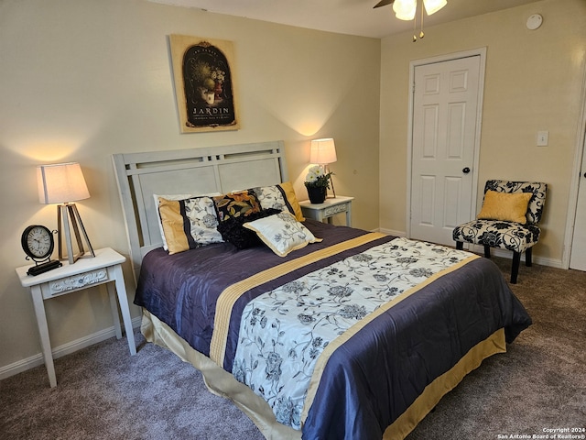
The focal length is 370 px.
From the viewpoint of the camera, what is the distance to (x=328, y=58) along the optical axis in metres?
3.98

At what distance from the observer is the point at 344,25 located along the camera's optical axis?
3725 millimetres

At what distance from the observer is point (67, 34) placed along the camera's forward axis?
243 centimetres

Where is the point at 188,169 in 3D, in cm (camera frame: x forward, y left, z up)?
(302, 85, 41)

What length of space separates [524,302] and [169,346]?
8.96ft

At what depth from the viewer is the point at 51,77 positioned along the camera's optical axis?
241cm

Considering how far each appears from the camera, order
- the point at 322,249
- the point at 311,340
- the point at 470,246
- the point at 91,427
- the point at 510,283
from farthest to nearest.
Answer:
the point at 470,246 > the point at 510,283 > the point at 322,249 > the point at 91,427 > the point at 311,340

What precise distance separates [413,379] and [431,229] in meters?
3.14

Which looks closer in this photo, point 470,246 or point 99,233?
point 99,233

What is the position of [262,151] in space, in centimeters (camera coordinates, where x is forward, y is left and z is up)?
(357, 29, 65)

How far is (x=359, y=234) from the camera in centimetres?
285

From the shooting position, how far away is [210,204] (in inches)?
111

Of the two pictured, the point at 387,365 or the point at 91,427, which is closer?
the point at 387,365

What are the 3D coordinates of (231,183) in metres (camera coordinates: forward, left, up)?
(3.28, 0.54, 0.32)

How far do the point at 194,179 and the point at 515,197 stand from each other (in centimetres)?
294

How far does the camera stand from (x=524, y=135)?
11.9 ft

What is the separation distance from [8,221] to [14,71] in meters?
0.92

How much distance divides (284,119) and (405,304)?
2495 millimetres

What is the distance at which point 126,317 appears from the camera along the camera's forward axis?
251cm

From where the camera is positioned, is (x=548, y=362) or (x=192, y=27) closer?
(x=548, y=362)

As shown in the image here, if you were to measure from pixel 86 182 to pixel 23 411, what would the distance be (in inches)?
56.1

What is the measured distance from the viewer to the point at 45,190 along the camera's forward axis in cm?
225

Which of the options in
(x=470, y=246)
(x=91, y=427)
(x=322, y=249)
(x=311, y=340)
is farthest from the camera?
(x=470, y=246)
